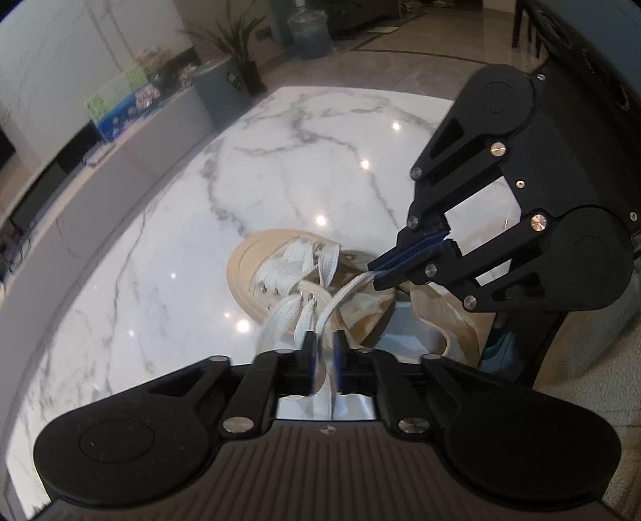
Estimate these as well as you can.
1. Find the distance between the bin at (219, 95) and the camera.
It's 123.4 centimetres away.
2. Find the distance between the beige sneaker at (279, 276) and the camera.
It's 21.9 centimetres away.
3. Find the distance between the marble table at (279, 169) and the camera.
It's 44.0 centimetres away.
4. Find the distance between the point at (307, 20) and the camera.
It's 158.9 centimetres away.
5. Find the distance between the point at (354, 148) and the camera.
It's 42.8 centimetres away.
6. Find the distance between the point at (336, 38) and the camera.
It's 201.0 centimetres away.
